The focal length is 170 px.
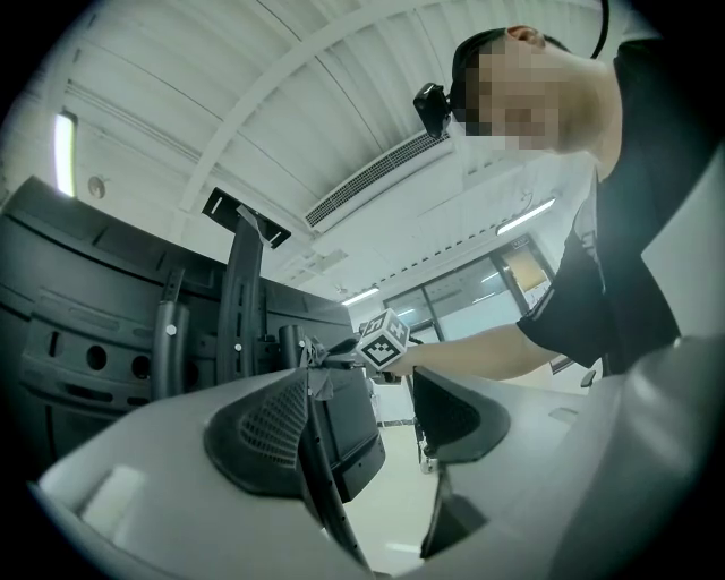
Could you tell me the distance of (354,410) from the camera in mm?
538

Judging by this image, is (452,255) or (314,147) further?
(452,255)

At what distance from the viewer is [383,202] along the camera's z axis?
1.455m

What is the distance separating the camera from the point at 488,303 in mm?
3013

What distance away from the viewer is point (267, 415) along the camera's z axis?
0.052 metres

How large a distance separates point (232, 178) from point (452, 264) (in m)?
3.818

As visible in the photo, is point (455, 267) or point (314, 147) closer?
point (314, 147)

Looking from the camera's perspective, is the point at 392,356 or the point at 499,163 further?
the point at 499,163

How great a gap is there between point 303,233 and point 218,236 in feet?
3.252

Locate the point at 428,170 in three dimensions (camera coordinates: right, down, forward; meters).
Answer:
(0.553, -0.983, 1.219)

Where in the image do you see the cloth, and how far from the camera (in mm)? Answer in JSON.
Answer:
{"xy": [315, 358], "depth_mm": 351}

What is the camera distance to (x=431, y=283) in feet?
12.105

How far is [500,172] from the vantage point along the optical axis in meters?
1.491

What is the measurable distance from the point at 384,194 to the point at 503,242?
3.273 metres

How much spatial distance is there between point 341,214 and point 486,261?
11.042 ft

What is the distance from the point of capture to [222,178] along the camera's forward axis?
1.076m

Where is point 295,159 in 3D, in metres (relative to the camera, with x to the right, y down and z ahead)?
(-0.559, -1.065, 1.168)

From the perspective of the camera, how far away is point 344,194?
1338mm

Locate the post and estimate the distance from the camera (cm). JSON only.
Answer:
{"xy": [238, 296], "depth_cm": 28.9}
